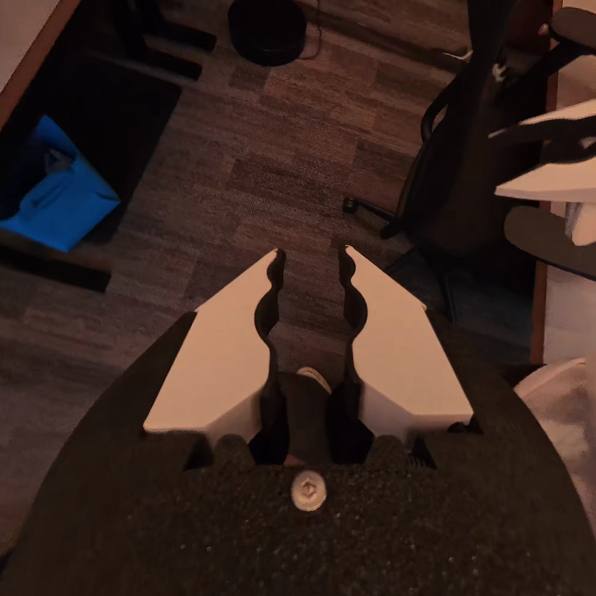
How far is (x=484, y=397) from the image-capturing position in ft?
0.22

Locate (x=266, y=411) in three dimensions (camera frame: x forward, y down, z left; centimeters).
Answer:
(7.4, 2.6, 0.7)

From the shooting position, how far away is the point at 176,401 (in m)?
0.07

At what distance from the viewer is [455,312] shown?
48.59 inches

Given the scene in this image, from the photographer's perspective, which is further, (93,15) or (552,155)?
(93,15)

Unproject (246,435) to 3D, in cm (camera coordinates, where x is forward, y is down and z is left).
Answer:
(7.3, 3.1, 1.1)

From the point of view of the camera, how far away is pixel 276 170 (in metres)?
1.33

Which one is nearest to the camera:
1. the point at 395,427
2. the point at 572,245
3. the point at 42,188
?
the point at 395,427

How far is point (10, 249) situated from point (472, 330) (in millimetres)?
1703

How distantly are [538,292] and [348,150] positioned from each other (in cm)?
107.0

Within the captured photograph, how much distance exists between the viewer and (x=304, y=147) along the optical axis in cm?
136.3

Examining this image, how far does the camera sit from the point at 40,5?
22.38 inches

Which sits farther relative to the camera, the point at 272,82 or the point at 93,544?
the point at 272,82

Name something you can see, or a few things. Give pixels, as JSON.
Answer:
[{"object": "black office chair", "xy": [475, 136]}]

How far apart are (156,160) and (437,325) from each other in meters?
1.49

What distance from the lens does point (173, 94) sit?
4.415ft

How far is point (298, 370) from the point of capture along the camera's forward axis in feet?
3.95

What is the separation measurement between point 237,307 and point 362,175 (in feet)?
4.70
